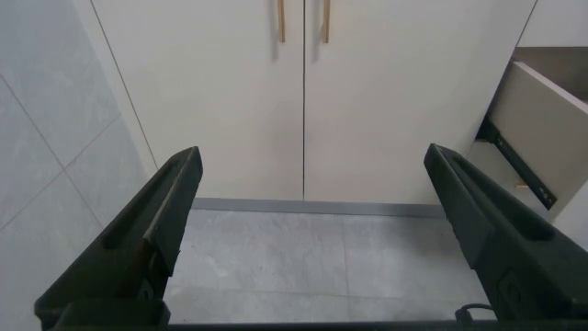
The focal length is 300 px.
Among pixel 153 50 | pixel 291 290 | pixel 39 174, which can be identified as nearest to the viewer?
pixel 39 174

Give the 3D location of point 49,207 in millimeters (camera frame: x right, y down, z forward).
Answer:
(-451, 71, 552)

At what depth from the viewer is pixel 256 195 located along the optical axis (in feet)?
2.976

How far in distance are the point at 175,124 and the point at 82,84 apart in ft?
0.681

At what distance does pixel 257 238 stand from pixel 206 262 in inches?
6.66

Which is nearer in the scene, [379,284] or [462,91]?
[462,91]

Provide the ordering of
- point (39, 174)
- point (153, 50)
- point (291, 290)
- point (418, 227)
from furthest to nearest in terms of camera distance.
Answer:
point (418, 227), point (291, 290), point (153, 50), point (39, 174)

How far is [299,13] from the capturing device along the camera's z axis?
57.8 cm

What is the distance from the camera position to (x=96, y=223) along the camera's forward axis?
0.673m

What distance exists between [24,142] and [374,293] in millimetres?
845

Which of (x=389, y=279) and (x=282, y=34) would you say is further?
(x=389, y=279)

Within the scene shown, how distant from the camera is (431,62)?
0.623 m

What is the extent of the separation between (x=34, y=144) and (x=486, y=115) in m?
0.940

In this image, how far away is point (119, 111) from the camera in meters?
0.734

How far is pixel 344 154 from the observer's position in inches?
31.22

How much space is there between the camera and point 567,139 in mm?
488

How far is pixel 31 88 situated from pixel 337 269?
0.809 meters

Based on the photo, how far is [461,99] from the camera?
2.201 ft

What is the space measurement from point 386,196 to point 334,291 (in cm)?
30.6

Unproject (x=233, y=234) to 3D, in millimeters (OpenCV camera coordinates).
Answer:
(-190, 211, 968)

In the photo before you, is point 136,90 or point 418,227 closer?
point 136,90

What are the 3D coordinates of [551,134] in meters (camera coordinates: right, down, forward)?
(0.451, -0.060, 0.520)

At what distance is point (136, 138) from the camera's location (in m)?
0.787
